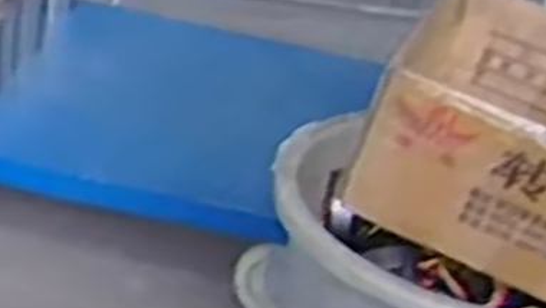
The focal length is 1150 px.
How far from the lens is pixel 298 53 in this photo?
1.921 metres

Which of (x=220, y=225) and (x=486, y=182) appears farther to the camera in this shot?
(x=220, y=225)

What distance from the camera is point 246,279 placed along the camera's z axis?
5.343 feet

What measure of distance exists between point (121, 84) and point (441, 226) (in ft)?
3.225

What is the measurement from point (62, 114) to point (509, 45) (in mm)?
850

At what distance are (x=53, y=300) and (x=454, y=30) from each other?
78.6 cm

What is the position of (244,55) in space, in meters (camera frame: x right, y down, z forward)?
(-0.046, -0.161, 1.877)

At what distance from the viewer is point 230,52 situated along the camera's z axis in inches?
74.12

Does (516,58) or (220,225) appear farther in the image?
(220,225)

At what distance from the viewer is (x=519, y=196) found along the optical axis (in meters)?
0.918

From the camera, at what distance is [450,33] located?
46.18 inches

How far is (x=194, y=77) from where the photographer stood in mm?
1857

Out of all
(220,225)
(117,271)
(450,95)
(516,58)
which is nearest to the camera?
(450,95)

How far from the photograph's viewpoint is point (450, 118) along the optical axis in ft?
2.999

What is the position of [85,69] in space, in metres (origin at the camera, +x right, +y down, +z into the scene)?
(-0.303, -0.136, 1.838)

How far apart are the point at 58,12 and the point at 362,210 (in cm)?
102.2

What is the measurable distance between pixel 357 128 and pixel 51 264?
665 millimetres

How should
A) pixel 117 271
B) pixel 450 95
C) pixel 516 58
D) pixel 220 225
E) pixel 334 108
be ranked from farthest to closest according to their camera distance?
pixel 334 108, pixel 117 271, pixel 220 225, pixel 516 58, pixel 450 95

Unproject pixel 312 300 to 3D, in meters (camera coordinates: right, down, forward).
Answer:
(0.035, 0.131, 1.041)

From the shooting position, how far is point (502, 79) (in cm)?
115.9

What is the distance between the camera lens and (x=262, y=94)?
1809mm

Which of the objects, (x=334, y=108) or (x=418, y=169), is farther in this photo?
(x=334, y=108)

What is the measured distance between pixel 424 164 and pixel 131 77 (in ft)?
3.241
